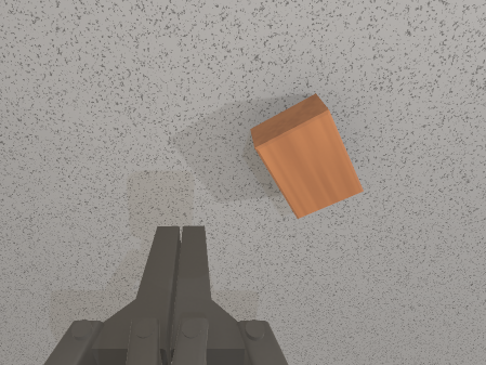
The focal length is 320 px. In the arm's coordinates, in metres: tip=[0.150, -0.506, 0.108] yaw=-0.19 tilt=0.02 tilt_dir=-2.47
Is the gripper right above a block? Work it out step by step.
Block: pixel (306, 157)
Where the gripper would land: (193, 142)
Offset right in the picture ~ 0.057 m
Offset up in the picture ~ 0.005 m, ignoring height (the point only appears below the landing spot because of the viewpoint)
Picture right, in the arm's axes = (cos(yaw), sin(yaw)) = (cos(-0.19), sin(-0.19)) = (0.982, -0.189)
Picture up, in the arm's axes = (-sin(yaw), cos(yaw)) = (0.189, 0.982)
Move = offset right * picture right + offset up * picture up = 0.057 * (0.982, -0.189) + 0.005 * (0.189, 0.982) = (0.057, -0.006) m
Goal = tip + move = (0.150, -0.506) + (0.057, -0.006) = (0.207, -0.512) m
Distance to move = sqrt(0.057**2 + (-0.006)**2) = 0.057 m
Lined up (within 0.02 m)? 0.057 >= 0.02, so no
